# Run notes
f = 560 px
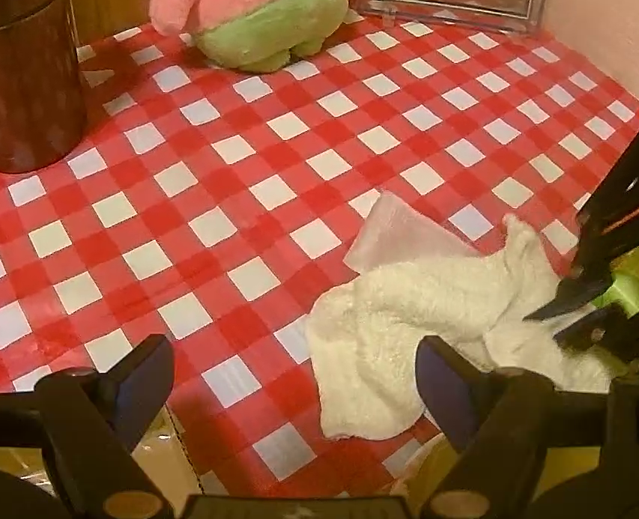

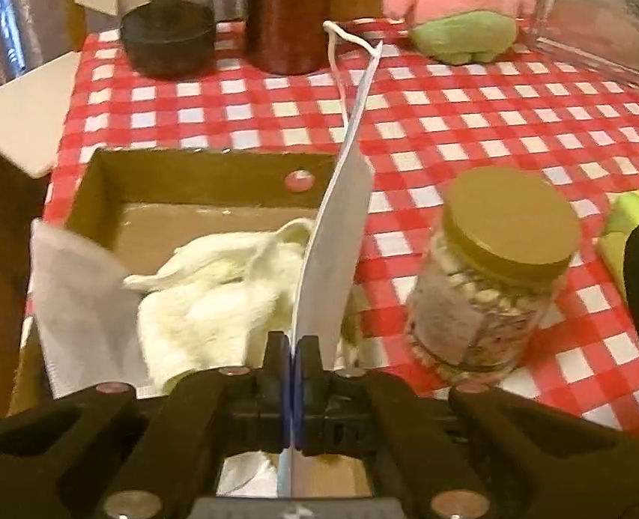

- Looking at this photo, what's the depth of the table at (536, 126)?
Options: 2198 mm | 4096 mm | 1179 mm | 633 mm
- 633 mm
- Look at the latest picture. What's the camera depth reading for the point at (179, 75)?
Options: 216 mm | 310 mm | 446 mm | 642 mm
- 642 mm
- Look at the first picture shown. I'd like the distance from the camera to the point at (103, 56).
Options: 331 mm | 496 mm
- 496 mm
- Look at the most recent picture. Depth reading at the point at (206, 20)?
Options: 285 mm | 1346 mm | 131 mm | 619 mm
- 619 mm
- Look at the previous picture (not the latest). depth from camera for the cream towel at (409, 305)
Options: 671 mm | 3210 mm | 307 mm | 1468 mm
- 307 mm
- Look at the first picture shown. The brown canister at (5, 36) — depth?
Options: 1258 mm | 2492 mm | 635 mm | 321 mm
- 321 mm
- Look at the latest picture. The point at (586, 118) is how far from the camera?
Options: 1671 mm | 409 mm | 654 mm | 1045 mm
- 654 mm
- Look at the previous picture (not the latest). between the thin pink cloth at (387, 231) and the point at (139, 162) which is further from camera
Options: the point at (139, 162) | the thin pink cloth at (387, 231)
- the point at (139, 162)
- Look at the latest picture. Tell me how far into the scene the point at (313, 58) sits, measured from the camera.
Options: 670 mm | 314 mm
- 670 mm
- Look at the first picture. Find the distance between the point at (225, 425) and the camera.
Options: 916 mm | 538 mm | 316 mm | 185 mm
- 316 mm
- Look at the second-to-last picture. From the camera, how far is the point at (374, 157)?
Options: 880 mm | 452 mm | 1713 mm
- 452 mm
